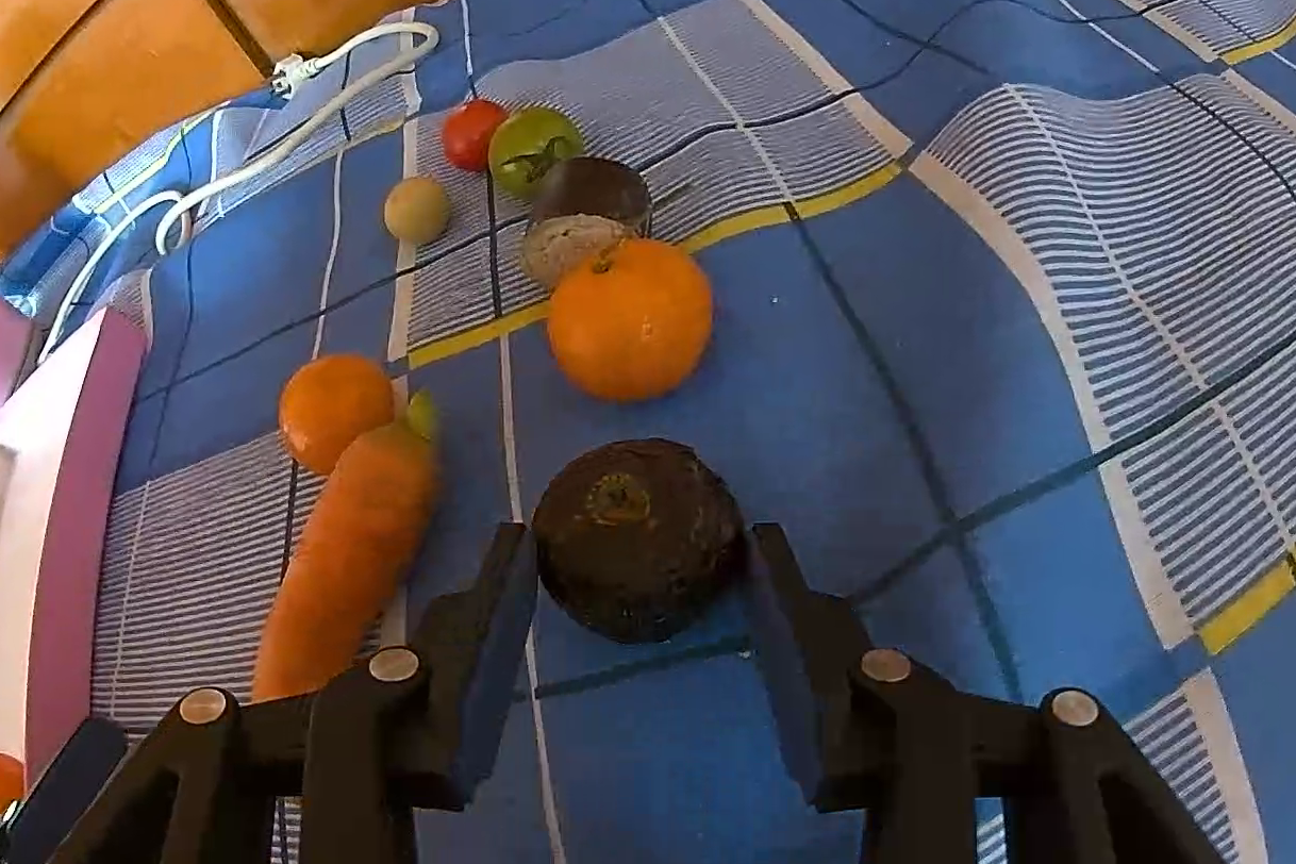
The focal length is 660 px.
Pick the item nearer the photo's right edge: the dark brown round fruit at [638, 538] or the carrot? the dark brown round fruit
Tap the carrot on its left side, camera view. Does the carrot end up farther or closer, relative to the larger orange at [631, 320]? closer
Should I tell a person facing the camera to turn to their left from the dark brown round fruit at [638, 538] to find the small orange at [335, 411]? no
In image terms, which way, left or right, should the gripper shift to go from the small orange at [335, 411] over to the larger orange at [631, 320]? right
